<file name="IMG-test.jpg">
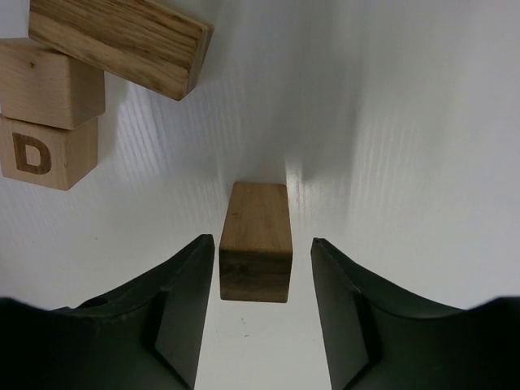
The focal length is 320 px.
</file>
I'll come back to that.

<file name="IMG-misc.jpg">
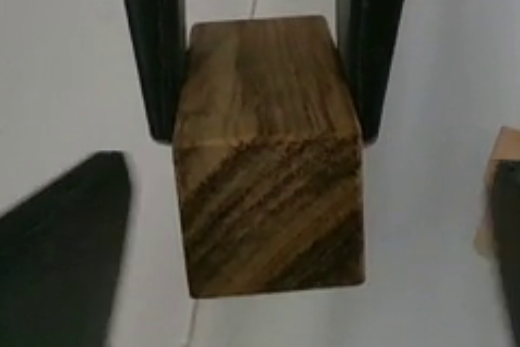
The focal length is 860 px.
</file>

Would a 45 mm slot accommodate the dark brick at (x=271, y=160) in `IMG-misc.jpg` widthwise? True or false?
True.
